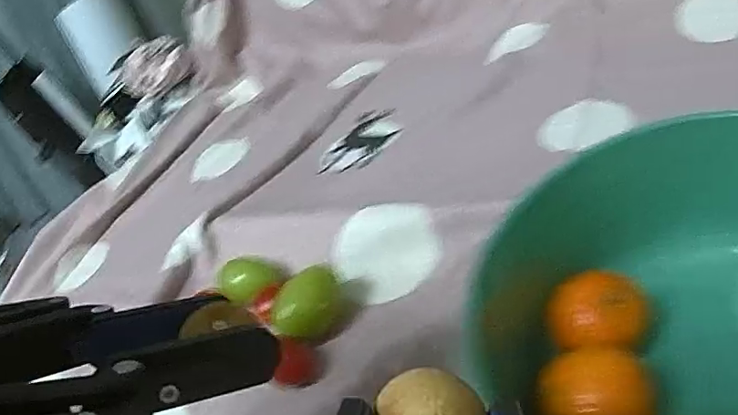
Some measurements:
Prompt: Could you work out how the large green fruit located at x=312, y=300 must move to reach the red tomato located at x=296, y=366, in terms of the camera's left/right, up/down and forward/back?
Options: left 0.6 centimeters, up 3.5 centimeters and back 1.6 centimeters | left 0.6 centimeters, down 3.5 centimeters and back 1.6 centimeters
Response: left 0.6 centimeters, down 3.5 centimeters and back 1.6 centimeters

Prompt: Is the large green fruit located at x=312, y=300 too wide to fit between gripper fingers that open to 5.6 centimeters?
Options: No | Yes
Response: No

